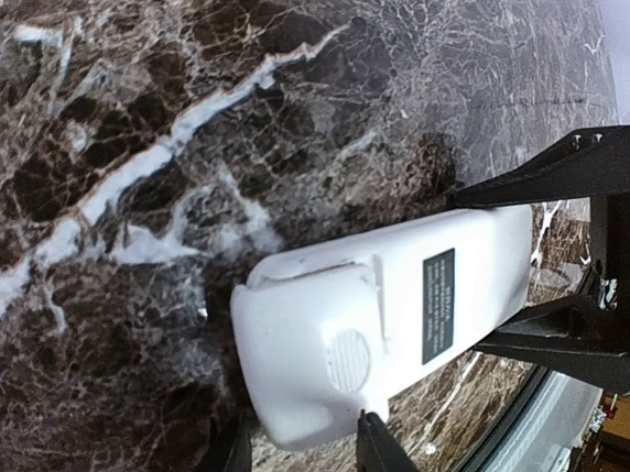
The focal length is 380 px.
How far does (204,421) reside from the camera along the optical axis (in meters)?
0.09

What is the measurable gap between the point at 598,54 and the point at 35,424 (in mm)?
570

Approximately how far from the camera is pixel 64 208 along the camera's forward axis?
0.220 feet

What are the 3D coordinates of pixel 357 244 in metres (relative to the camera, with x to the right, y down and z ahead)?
(0.011, 0.002, 0.101)

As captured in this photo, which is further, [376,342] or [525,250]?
[525,250]

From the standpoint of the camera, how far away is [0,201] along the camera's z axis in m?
0.06

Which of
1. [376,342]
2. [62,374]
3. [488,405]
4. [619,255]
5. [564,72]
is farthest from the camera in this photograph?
[564,72]

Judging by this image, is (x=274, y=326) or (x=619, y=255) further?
(x=619, y=255)

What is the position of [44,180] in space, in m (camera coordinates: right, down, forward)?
(-0.056, -0.011, 0.064)

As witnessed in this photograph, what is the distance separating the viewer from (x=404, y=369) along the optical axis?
0.372ft

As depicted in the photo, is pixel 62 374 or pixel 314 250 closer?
pixel 62 374

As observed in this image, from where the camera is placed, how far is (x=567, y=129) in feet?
0.81

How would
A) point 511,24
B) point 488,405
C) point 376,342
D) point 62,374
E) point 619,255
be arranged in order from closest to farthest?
point 62,374 → point 376,342 → point 619,255 → point 511,24 → point 488,405

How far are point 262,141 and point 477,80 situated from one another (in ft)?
0.38

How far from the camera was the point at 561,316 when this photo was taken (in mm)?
154

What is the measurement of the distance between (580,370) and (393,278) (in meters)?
0.10

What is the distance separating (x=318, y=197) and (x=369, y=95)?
3.8cm

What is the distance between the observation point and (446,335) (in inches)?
4.83

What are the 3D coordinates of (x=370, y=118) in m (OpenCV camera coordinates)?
(0.018, -0.037, 0.115)

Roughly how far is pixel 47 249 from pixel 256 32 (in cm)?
7.3

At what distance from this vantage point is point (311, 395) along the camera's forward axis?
88 mm

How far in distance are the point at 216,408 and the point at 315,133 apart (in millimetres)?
81

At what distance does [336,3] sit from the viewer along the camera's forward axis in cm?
10.1
